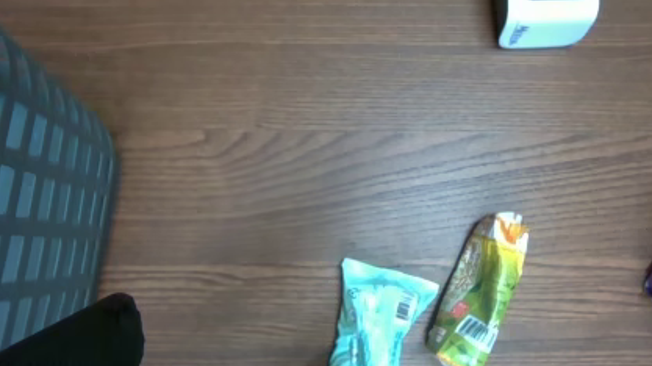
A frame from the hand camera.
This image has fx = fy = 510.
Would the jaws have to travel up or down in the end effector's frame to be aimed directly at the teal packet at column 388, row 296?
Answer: Down
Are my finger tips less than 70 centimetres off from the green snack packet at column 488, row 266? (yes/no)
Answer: Yes
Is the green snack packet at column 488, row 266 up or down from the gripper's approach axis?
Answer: Down
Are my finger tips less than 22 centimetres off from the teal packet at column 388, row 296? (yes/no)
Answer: No
